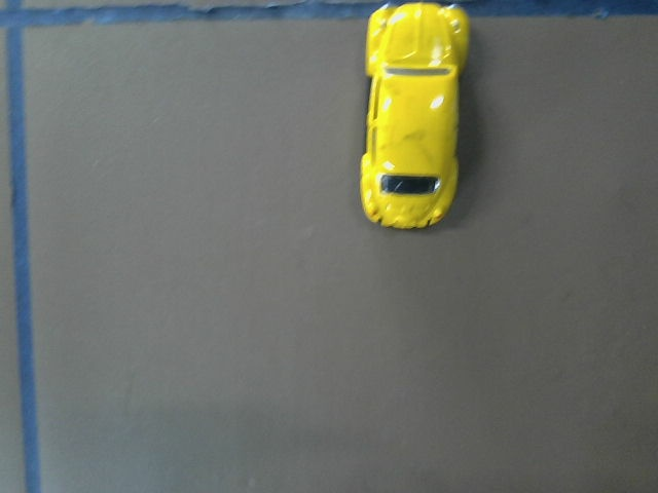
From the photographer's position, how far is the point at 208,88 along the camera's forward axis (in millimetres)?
251

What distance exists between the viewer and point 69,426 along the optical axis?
28.0cm

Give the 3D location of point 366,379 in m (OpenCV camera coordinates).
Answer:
(0.020, 0.071, 0.260)

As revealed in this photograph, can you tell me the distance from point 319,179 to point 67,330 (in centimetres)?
16.9

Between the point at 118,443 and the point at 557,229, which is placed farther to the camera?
the point at 118,443

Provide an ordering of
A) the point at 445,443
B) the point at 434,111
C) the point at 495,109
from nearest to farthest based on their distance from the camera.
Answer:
the point at 434,111
the point at 495,109
the point at 445,443

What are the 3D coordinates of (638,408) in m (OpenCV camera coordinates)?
(0.161, 0.083, 0.248)

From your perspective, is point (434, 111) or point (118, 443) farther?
point (118, 443)

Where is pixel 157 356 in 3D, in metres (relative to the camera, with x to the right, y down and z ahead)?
(-0.097, 0.061, 0.270)

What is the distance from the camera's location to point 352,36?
24.2 cm

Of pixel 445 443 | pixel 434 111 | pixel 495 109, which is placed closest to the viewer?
pixel 434 111

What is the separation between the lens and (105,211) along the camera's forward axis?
0.866ft

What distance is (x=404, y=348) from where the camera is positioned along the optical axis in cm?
25.6

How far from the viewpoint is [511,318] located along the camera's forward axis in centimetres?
25.0

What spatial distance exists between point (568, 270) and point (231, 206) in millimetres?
178

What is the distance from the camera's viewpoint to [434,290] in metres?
0.25

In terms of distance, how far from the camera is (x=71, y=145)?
10.31 inches

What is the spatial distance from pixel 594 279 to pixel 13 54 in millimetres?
331

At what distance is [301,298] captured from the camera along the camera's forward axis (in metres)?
0.26

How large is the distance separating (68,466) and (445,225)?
0.854 feet

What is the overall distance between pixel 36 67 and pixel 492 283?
27.2 cm

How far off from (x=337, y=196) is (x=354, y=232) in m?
0.02
